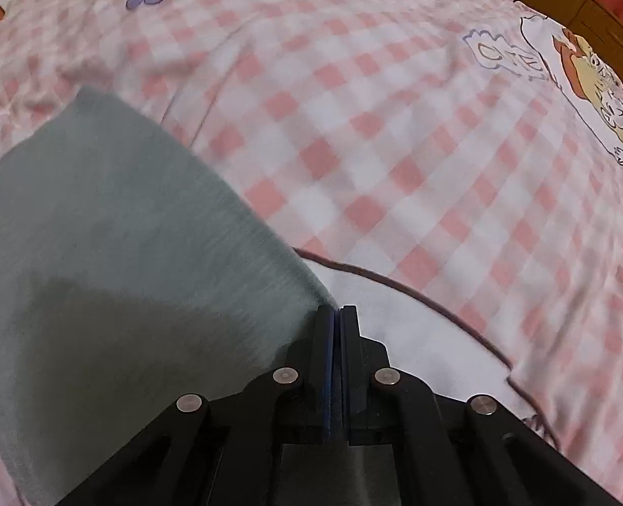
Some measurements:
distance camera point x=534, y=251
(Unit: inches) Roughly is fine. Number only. 6
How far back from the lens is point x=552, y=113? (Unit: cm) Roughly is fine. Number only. 18
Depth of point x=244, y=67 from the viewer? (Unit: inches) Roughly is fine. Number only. 6
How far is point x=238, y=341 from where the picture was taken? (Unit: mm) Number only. 109
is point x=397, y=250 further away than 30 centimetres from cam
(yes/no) no
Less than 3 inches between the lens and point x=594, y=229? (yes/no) no
